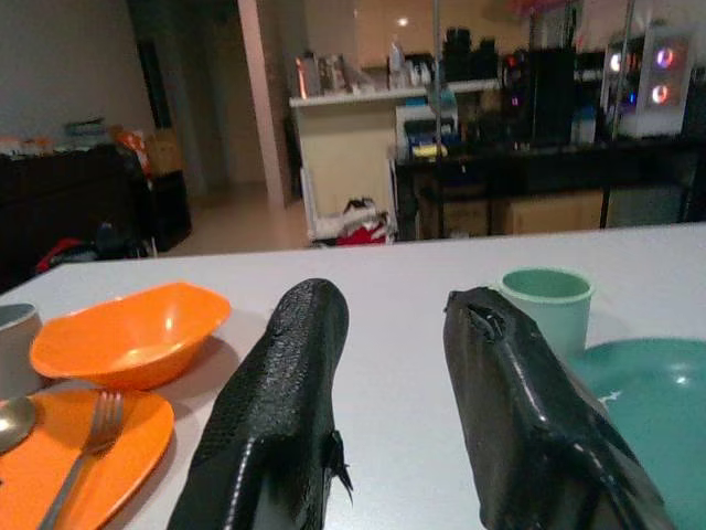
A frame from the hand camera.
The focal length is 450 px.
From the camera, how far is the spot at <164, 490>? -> approx. 33.4 cm
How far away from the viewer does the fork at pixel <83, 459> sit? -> approx. 35.8 cm
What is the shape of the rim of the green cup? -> The rim of the green cup is round.
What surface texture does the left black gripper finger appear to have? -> A bumpy, mesh-like texture
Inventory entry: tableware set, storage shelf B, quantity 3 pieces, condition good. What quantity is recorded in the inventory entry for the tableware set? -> The recorded quantity is 3 pieces.
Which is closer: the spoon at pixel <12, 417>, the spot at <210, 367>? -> the spoon at pixel <12, 417>
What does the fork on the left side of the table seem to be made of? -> Metal
